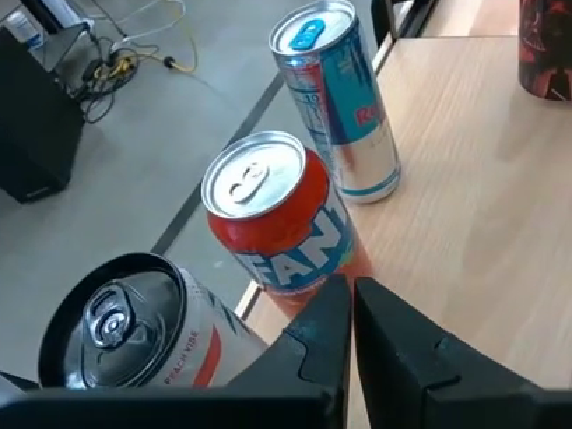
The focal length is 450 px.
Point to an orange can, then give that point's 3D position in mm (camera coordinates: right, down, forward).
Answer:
(277, 211), at (-3, -1, 200)

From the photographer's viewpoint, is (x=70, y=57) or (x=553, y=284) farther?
(x=70, y=57)

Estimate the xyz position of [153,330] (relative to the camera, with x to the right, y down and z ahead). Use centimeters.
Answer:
(-4.1, 3.6, 14.4)

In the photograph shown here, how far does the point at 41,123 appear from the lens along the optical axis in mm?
2166

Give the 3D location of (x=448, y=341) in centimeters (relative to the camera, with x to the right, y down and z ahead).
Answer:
(2.5, 2.0, 6.9)

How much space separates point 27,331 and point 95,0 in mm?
2703

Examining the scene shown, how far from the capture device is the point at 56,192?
7.130ft

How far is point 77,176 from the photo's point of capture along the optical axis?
86.43 inches

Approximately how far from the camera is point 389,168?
1.035ft

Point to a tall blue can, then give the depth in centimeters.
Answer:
(340, 99), 26.5 centimeters

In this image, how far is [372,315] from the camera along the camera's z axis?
0.082m

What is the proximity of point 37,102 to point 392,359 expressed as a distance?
2.490 metres

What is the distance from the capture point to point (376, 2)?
536 mm

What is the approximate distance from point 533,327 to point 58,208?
7.200 feet

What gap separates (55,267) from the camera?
1864 mm

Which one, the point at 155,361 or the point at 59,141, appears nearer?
the point at 155,361

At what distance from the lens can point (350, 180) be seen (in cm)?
31.8

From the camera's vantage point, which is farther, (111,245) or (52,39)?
(52,39)

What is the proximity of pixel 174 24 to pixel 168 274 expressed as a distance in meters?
2.964
